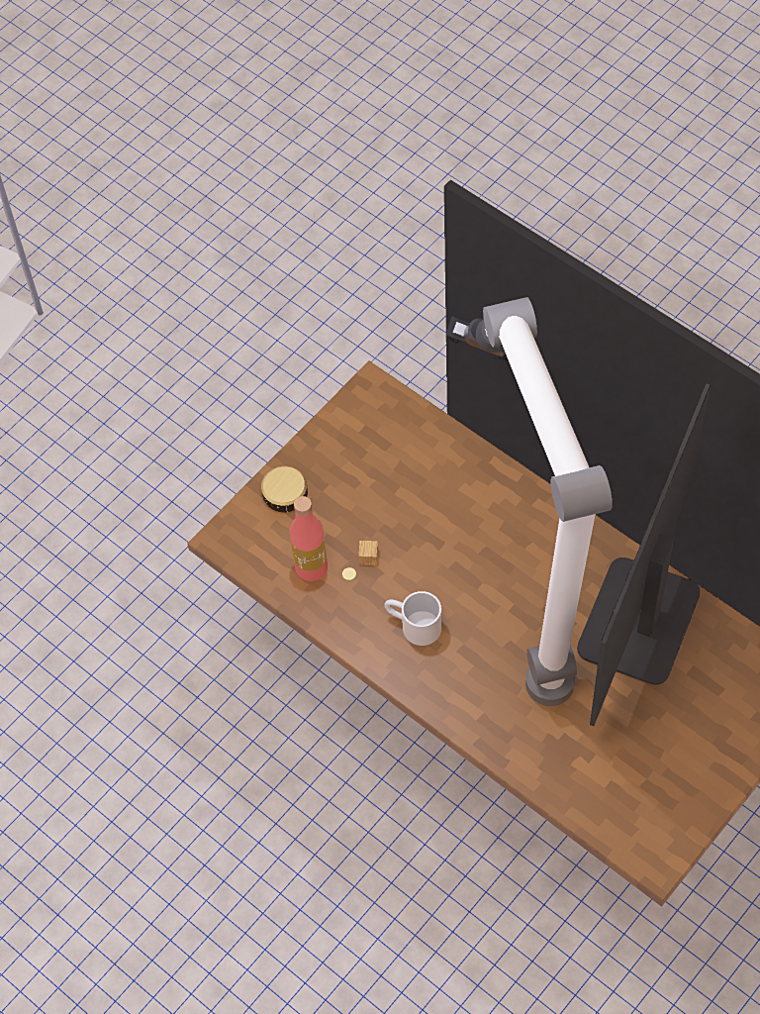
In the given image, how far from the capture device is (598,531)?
3689 millimetres

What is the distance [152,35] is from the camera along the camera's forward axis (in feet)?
17.448

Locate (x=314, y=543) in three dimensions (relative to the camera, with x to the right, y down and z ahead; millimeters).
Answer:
(-116, 64, 3542)

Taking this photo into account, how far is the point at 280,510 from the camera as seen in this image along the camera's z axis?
3722 millimetres

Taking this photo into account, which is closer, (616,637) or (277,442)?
(616,637)

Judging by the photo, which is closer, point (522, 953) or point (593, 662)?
point (593, 662)

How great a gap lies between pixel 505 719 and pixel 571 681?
13.3 centimetres

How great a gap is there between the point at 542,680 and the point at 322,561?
1.538 feet

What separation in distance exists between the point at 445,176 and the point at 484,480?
1510 millimetres

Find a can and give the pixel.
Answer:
(283,488)

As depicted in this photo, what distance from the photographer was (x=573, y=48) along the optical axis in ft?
17.197

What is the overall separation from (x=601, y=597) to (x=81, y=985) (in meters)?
1.354

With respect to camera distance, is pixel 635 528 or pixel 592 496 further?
pixel 635 528

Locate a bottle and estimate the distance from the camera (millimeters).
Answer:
(308, 542), 3536 millimeters

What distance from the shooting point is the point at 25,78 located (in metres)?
5.258

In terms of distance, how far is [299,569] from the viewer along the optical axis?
143.14 inches

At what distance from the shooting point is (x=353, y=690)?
4.346 metres

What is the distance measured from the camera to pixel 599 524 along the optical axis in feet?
12.126

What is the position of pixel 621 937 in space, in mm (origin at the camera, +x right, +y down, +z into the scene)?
(489, 869, 4052)
